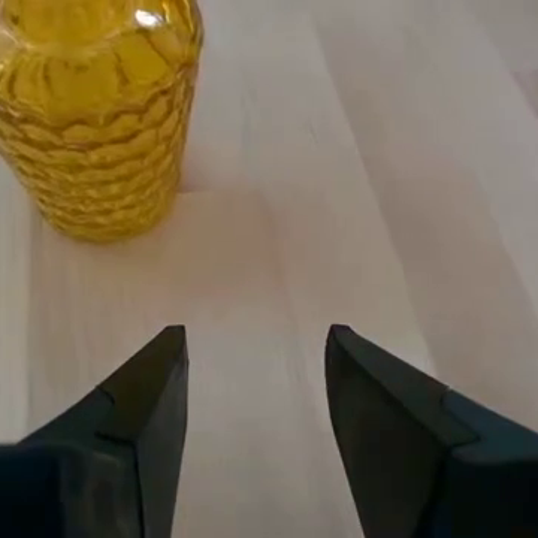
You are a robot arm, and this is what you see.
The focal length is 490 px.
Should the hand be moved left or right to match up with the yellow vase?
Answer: left
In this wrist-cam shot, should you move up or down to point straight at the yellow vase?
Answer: up
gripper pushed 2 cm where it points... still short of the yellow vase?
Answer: yes
